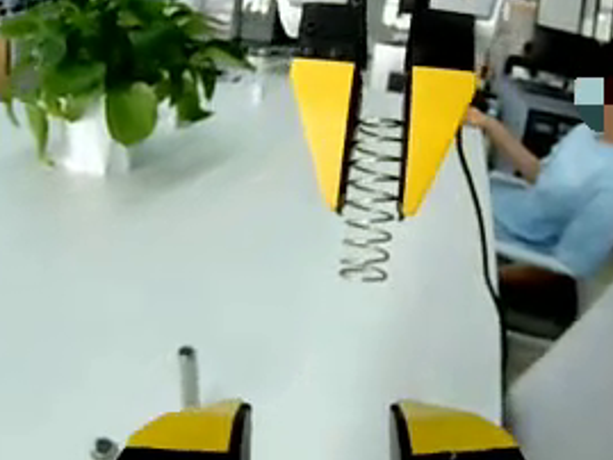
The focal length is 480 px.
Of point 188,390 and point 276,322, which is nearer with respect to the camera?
point 188,390

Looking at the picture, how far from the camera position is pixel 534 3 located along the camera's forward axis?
200.53 inches

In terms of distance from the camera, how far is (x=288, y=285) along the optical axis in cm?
46.2

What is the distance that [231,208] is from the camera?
0.617m

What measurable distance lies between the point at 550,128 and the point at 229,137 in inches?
87.11

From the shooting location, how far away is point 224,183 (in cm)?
69.2

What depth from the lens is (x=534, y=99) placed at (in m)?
2.466

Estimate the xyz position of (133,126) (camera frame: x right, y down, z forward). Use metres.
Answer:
(-0.229, -0.135, 0.598)

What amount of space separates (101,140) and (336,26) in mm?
583

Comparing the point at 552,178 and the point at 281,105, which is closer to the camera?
the point at 552,178

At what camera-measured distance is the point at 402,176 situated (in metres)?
0.144

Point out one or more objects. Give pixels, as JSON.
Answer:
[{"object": "spring", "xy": [368, 240]}]

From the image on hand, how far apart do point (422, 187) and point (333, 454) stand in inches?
8.36

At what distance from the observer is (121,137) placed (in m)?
0.597

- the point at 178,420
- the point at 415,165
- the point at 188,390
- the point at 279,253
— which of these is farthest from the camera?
the point at 279,253

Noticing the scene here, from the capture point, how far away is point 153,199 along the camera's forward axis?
61.1cm

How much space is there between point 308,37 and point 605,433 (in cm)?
27.2

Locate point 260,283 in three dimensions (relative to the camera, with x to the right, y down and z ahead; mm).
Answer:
(-44, 51, 460)
